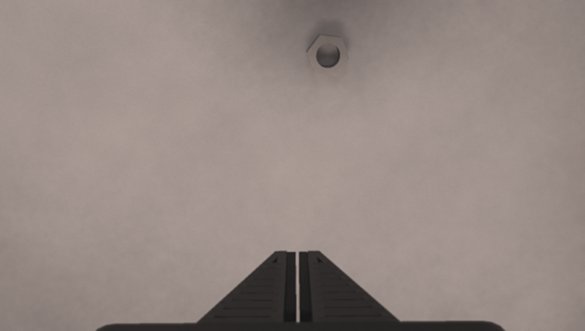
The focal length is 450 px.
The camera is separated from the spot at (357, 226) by 22.6 centimeters.
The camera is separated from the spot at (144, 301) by 23.9 centimeters.
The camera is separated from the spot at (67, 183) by 21.6 centimeters.
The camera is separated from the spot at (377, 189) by 21.9 centimeters.
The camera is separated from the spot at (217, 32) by 19.4 centimeters.
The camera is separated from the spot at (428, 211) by 22.4 centimeters.
